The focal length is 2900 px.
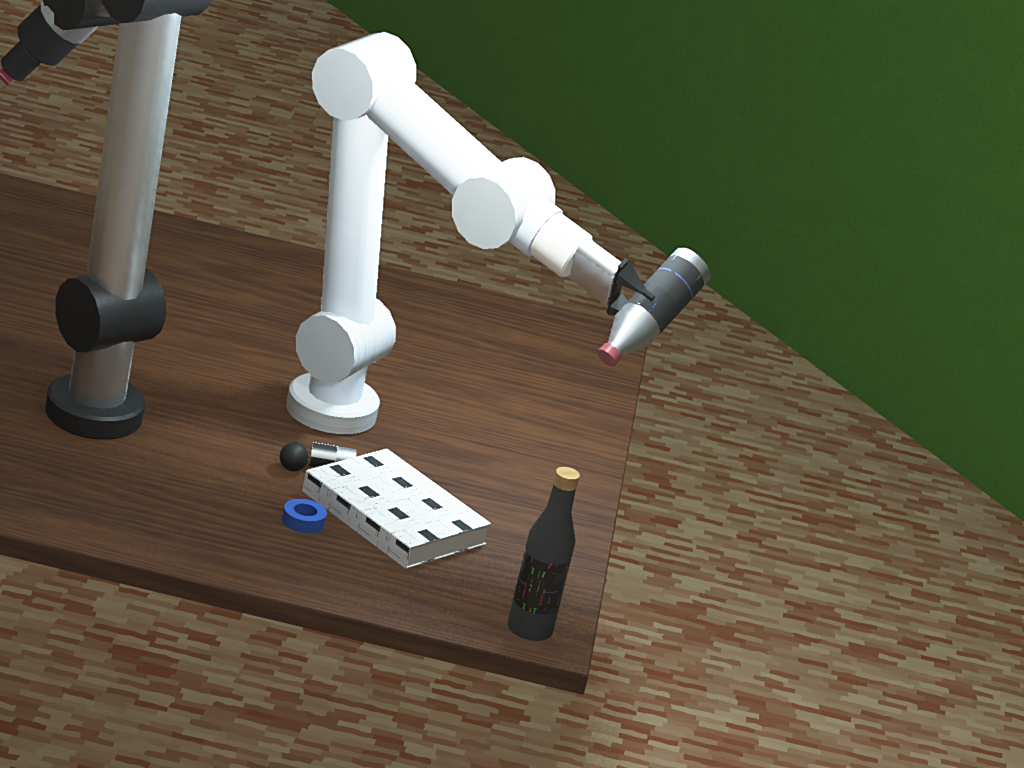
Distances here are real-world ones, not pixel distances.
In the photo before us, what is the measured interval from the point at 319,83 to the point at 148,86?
270mm

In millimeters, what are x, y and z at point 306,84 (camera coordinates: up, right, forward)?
(777, -533, 7528)

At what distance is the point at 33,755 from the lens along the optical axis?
15.415 feet

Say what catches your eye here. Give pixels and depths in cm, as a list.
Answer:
- ball [294, 456]: 393.1 cm

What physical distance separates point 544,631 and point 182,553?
0.473 meters

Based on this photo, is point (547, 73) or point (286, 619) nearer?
point (286, 619)

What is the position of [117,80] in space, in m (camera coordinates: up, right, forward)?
(0.391, -0.508, 3.735)

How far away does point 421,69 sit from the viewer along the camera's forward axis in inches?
306.17

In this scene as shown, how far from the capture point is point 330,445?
397.3cm

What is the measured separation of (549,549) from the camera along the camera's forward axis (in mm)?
3633

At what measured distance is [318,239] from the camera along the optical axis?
669.2 cm

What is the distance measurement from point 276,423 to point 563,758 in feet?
3.890

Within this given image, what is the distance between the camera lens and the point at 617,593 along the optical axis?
18.181ft

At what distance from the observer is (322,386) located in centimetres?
407.0

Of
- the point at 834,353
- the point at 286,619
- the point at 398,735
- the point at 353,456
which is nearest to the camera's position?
the point at 286,619

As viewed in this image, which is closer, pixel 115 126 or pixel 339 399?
pixel 115 126

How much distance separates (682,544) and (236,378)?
5.883ft

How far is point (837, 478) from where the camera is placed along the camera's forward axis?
20.205 ft
